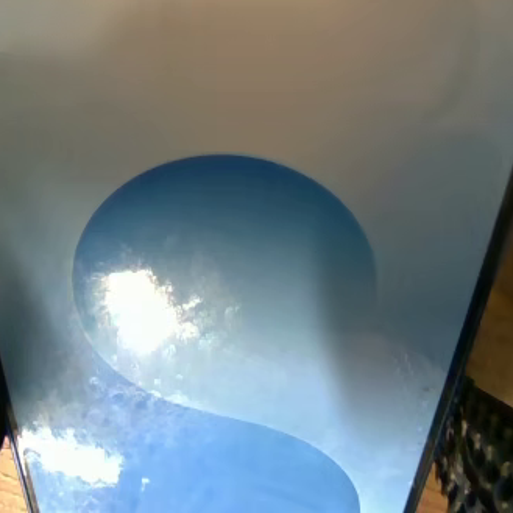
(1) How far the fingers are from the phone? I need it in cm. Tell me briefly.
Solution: It's 5.6 cm.
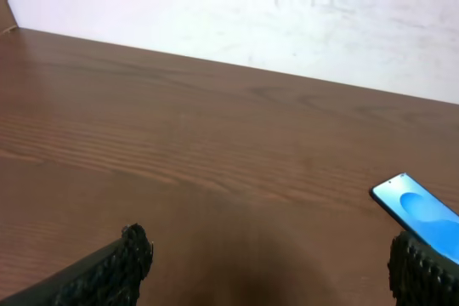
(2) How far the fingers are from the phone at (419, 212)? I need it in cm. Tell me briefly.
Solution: It's 30.7 cm.
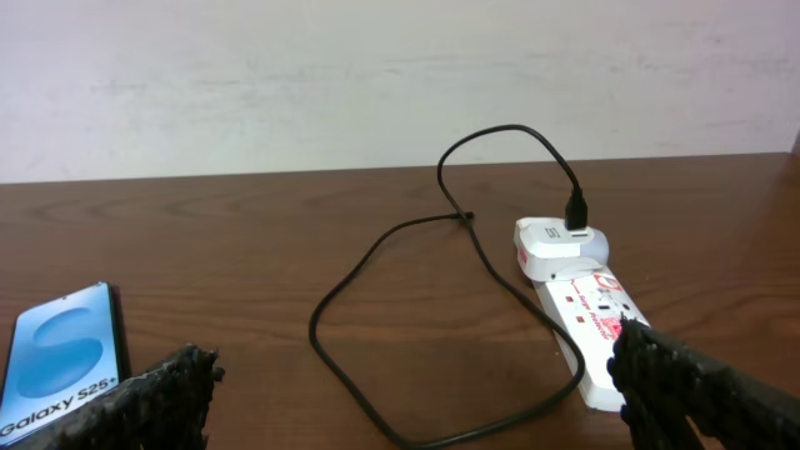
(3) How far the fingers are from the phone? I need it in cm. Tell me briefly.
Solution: It's 33.9 cm.
